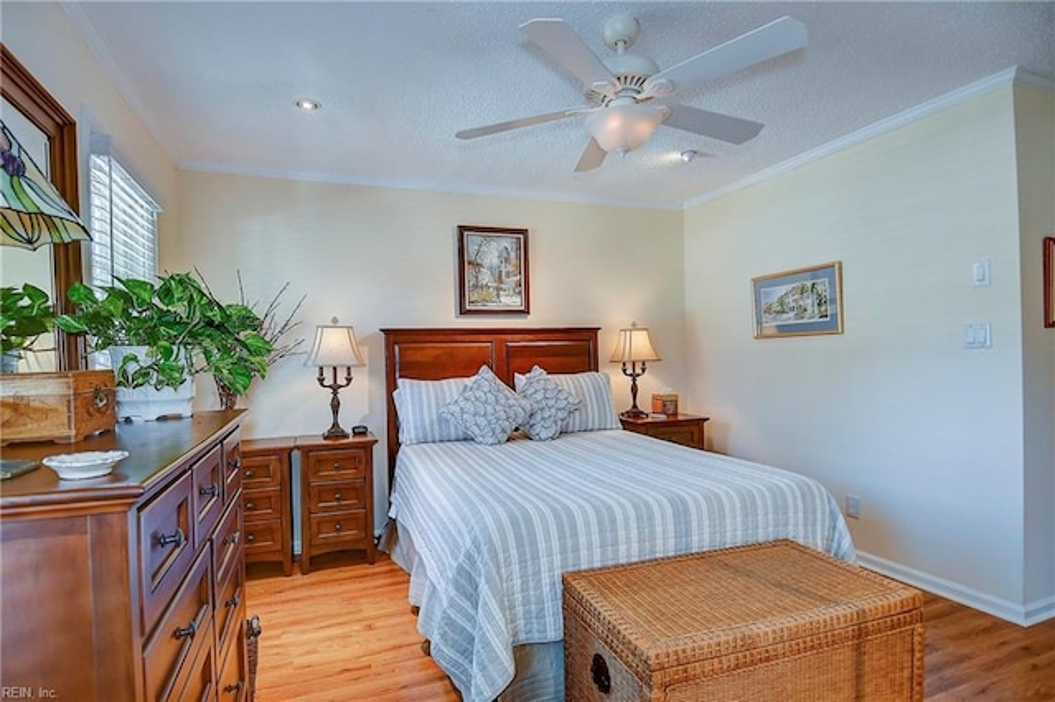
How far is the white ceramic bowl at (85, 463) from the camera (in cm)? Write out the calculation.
Opposite edges: (42, 464), (128, 455)
True span ≈ 12.7 cm
Span in pixels = √((128 - 42)² + (464 - 455)²) = 86 px
Focal length ≈ 570 px
Depth = focal length · true span / span in pixels = 570 · 12.7 / 86 = 84.2 cm
